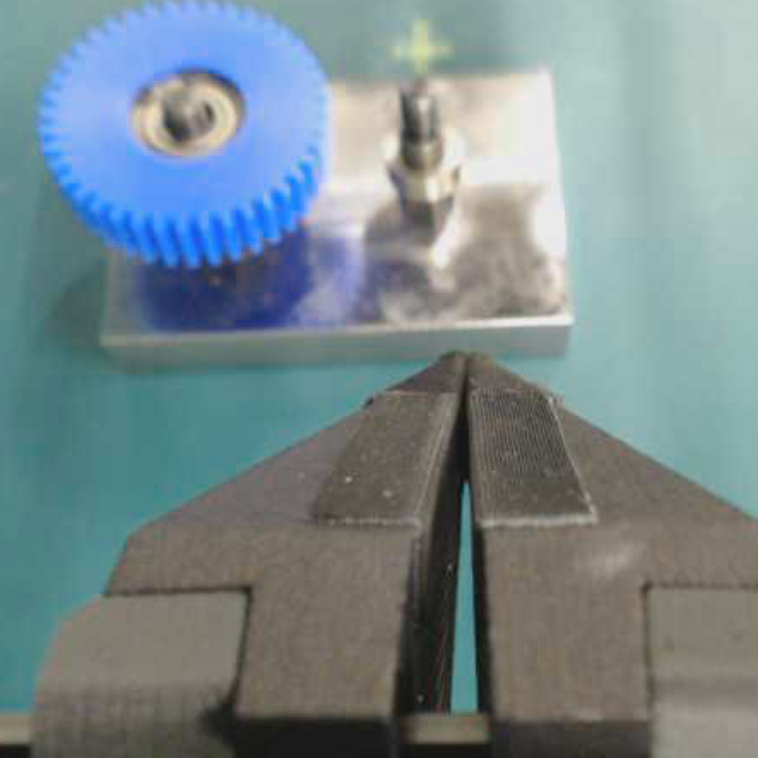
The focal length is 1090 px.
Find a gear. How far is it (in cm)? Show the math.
Pixel: (185, 115)
Opposite edges: (40, 133), (324, 133)
Size in pixels = 324 − 40 = 284 px
True size ≈ 8.3 cm
Distance = focal length × true size ÷ size in pixels = 1090 × 8.3 ÷ 284 = 31.9 cm
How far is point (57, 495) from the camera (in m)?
0.35
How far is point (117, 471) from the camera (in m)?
0.36
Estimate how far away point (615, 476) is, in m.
0.10
